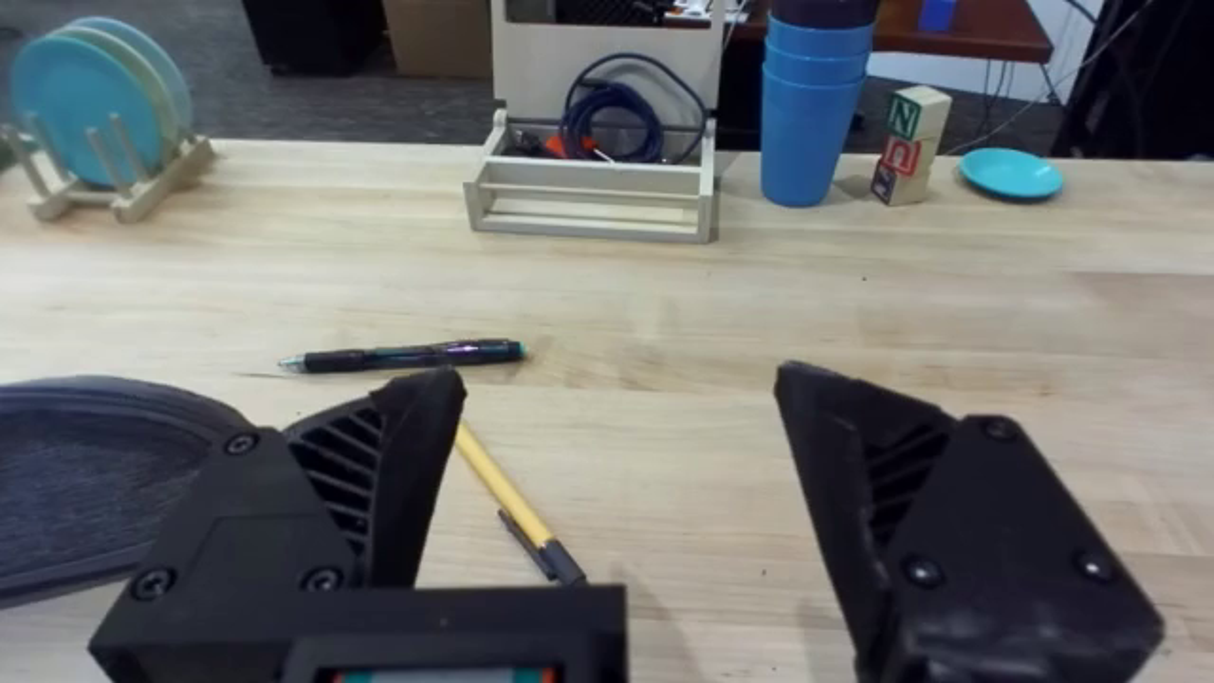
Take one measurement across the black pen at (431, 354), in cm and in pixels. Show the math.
Real size ≈ 14.6 cm
Edges: (279, 363), (524, 350)
Apparent size = √((524 − 279)² + (363 − 350)²) = 245 px
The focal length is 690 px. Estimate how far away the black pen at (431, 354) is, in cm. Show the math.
Distance = focal length × real size ÷ apparent size = 690 × 14.6 ÷ 245 = 41.1 cm
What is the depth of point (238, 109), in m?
2.975
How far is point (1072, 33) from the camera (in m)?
2.549
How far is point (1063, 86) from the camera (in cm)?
267.5
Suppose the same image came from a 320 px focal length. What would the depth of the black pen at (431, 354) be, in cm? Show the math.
Distance = focal length × real size ÷ apparent size = 320 × 14.6 ÷ 245 = 19.1 cm
